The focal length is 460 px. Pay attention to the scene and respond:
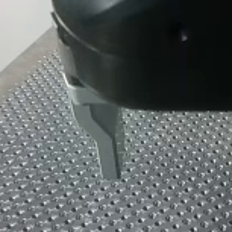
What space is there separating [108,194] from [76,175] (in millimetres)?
57

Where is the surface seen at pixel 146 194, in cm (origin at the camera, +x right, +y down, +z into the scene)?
(3.6, 9.4, 54.2)

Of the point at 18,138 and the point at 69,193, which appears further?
the point at 18,138

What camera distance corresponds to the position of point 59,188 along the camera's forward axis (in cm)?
56.6

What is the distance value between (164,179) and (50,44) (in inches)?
17.46

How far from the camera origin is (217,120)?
2.148 feet

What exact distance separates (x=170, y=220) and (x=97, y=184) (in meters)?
0.109

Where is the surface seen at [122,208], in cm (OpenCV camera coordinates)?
(0.7, 10.6, 52.7)

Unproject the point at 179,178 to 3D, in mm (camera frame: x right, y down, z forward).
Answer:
(78, 77, 560)

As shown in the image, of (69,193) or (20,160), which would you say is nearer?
(69,193)

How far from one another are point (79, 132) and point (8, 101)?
15.2 cm

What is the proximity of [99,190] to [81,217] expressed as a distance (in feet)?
0.156

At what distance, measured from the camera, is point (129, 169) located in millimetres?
584

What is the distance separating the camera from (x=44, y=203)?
1.794 ft

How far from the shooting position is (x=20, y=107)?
0.727 meters

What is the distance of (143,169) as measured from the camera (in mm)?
581

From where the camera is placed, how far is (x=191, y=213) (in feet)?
1.669

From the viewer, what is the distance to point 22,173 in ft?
1.958

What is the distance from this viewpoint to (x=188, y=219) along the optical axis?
502mm

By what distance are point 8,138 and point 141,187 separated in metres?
0.217
